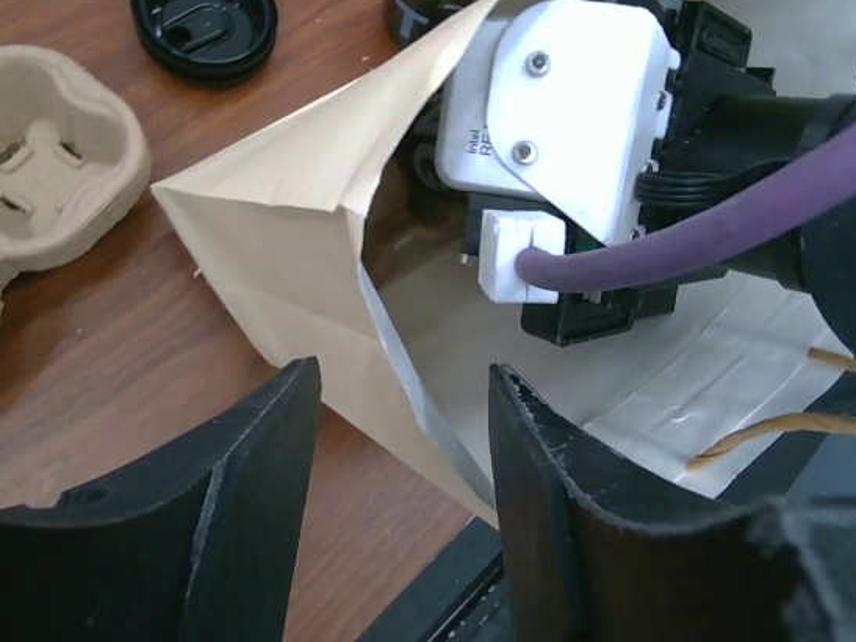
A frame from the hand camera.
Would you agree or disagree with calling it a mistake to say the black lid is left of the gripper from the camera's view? disagree
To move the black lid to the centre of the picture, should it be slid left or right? right
